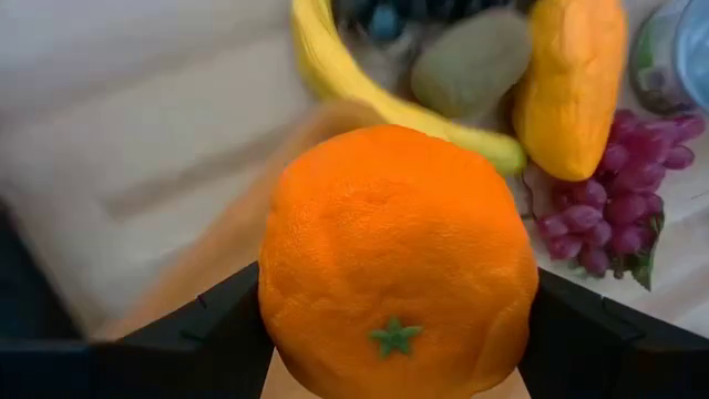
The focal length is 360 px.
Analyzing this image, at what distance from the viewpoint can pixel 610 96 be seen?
19.6 cm

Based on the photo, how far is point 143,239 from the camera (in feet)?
0.711

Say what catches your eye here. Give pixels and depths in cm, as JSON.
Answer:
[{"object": "orange", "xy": [400, 261], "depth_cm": 7.2}]

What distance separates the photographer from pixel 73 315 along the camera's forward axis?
0.217m

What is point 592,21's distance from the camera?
19.2 cm

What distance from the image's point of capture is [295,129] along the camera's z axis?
0.220 m

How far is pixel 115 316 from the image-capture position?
0.220m

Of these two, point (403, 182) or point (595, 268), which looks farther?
point (595, 268)

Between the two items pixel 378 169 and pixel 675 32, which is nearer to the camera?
pixel 378 169

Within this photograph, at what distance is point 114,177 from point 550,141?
9.99 inches

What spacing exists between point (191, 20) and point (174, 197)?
0.338ft

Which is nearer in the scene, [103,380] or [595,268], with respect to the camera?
[103,380]

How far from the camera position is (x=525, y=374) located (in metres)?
0.087

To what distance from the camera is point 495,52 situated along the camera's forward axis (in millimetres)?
193

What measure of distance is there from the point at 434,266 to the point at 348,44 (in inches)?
7.16

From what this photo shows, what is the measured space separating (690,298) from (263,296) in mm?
354

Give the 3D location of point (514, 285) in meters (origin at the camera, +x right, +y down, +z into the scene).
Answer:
(0.032, 0.017, 0.074)

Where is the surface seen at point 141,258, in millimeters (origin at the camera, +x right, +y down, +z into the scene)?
(-133, 34, 218)
